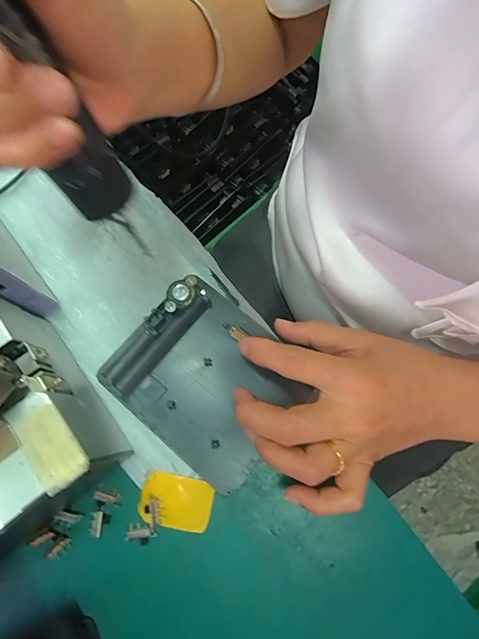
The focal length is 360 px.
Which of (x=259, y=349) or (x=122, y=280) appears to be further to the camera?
(x=122, y=280)

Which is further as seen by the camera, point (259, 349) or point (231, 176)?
point (231, 176)

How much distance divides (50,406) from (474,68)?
0.25 meters

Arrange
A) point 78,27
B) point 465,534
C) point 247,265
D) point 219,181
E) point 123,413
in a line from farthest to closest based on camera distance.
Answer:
point 465,534 > point 219,181 > point 247,265 > point 123,413 > point 78,27

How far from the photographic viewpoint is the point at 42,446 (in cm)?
19.0

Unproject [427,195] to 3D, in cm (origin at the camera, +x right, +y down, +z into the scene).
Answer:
(9.8, -6.5, 18.9)

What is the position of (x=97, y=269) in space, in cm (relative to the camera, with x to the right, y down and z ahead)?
(-11.9, -4.2, 30.2)

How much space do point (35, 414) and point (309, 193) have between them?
0.801 feet

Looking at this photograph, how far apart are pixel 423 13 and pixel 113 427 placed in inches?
11.39

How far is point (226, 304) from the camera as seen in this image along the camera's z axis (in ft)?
0.96

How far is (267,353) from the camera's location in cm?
23.3

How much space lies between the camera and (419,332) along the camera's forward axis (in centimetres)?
27.0

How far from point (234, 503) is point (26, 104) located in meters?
0.25

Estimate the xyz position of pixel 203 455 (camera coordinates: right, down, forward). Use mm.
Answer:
(-26, 96, 257)

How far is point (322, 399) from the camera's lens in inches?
8.62

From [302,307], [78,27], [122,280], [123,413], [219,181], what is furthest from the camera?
[219,181]

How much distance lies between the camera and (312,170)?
0.28 metres

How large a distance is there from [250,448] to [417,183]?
0.640 ft

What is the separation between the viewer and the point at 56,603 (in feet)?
0.78

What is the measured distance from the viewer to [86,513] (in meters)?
0.25

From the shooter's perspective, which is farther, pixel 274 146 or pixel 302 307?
pixel 274 146

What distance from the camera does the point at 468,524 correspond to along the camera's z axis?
896 mm

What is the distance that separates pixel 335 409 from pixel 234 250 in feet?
1.01
